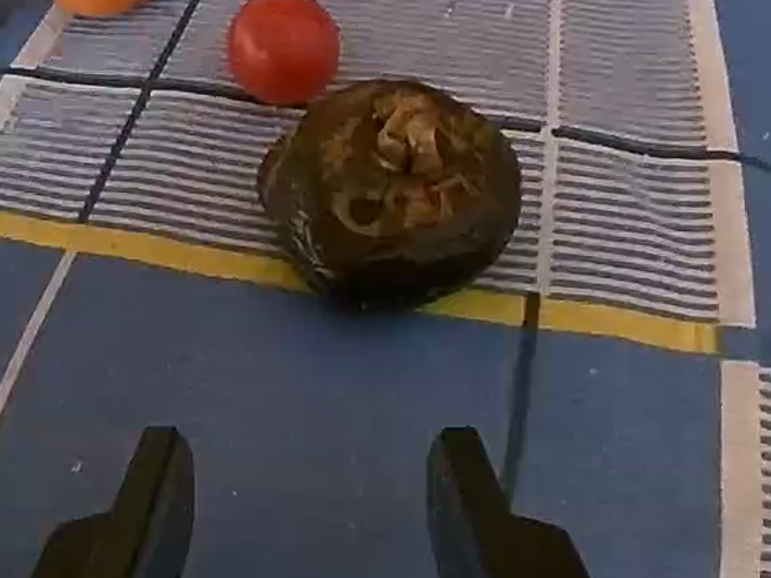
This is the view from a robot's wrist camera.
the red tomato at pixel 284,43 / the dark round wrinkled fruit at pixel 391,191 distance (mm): 51
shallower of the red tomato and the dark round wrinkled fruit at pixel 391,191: dark round wrinkled fruit
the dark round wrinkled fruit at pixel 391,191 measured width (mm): 45
